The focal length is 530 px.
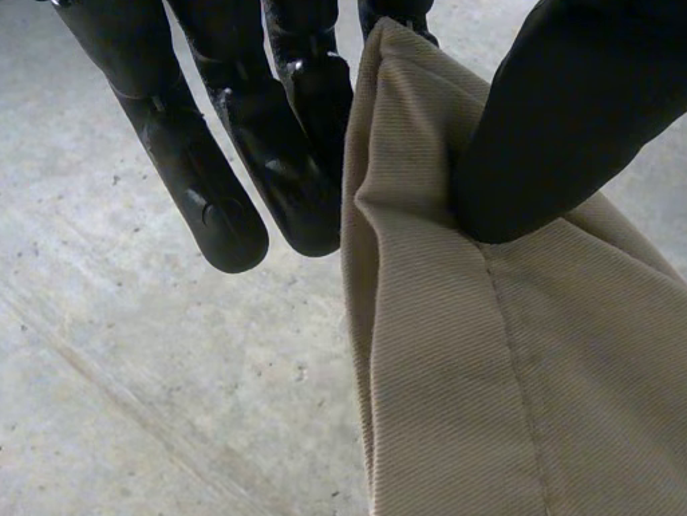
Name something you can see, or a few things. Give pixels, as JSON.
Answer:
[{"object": "tan cloth", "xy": [547, 398]}]

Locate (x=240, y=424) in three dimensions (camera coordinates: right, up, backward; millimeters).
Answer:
(-139, -226, -723)

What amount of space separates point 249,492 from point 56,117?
83.7 centimetres

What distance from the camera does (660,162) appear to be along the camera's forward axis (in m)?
1.181

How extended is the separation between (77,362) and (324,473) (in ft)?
1.252

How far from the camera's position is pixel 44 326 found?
0.789m

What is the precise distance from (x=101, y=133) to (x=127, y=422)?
2.005 ft

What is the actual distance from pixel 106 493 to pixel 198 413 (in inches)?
5.50

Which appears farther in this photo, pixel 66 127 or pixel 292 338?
pixel 66 127

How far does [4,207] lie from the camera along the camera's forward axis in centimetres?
92.2

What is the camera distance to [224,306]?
837 mm

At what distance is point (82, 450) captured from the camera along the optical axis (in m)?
0.685

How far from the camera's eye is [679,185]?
3.726 feet

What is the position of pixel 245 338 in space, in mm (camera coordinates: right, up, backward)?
(-147, -121, -806)

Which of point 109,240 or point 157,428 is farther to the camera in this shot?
point 109,240

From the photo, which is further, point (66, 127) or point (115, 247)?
point (66, 127)

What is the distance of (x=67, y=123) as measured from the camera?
1.065 m

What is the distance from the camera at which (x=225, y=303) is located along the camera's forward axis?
0.841m
